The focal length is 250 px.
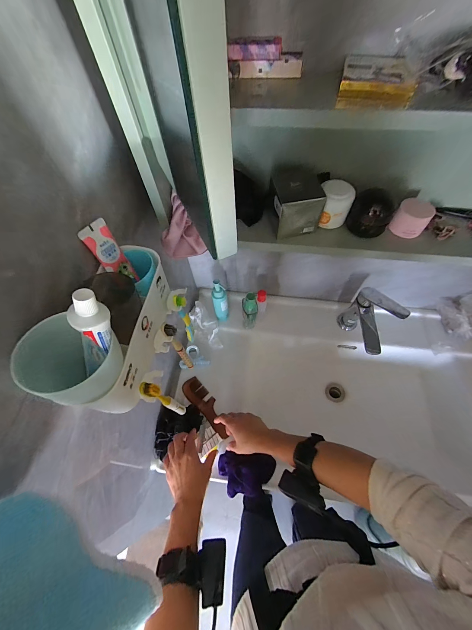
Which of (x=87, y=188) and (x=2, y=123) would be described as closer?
(x=2, y=123)

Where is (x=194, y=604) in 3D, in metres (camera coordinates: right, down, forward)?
(-0.055, 0.383, 0.328)

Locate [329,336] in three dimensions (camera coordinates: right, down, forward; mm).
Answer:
(282, 66, 746)

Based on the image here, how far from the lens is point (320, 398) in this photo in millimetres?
759

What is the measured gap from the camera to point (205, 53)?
0.331 feet

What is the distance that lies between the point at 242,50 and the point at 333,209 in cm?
22.7

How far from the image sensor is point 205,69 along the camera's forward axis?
0.345 feet

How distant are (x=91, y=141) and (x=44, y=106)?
62 mm

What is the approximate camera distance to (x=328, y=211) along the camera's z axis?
390mm

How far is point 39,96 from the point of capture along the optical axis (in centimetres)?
21.9

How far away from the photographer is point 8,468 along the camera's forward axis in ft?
0.751

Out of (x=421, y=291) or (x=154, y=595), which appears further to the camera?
(x=421, y=291)

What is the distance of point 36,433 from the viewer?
252mm

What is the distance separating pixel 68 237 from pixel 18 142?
0.086 meters

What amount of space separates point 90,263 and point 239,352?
0.459m

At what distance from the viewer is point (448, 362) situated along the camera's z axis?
25.27 inches

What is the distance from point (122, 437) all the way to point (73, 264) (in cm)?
30.1

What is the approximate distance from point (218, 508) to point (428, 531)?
1075mm

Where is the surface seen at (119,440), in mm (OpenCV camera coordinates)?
(-193, 208, 412)

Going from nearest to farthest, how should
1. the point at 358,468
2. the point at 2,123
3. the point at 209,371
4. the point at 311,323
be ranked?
the point at 2,123
the point at 358,468
the point at 209,371
the point at 311,323

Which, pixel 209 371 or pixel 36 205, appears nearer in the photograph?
pixel 36 205

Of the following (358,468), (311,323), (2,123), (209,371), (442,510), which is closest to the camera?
(2,123)

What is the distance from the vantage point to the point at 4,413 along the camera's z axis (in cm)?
22.1
